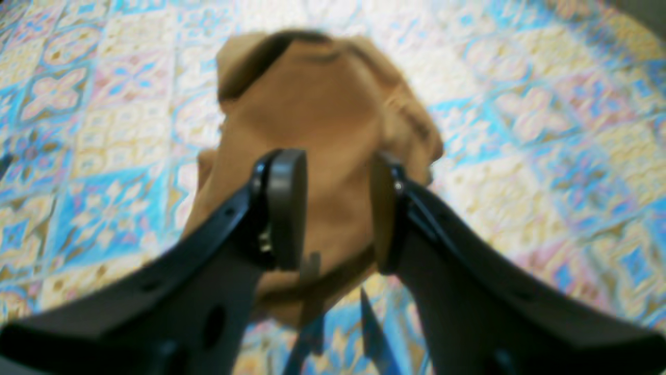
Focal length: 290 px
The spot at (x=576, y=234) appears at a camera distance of 25.3 centimeters.
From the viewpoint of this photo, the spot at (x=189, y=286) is 5.8 centimeters away.
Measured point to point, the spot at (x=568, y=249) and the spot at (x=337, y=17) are 38.4 centimeters apart.
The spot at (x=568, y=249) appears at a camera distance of 24.6 centimeters.
